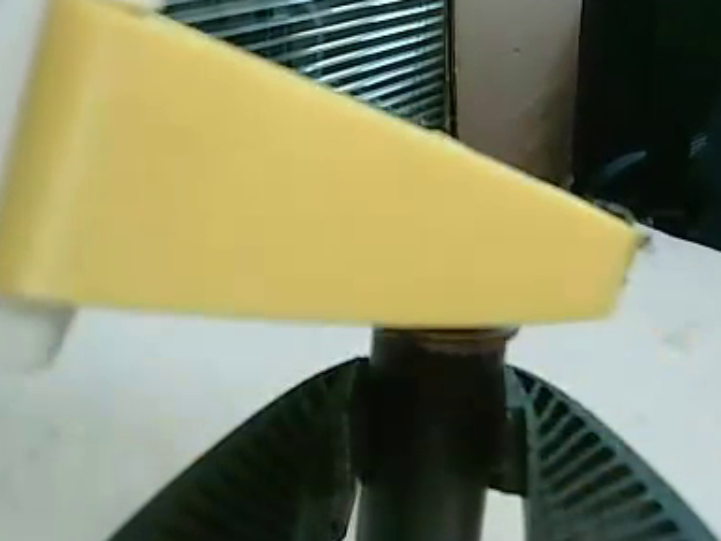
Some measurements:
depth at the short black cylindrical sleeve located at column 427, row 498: 0.12 meters.
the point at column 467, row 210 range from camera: 0.09 meters.
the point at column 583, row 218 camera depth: 0.10 meters.
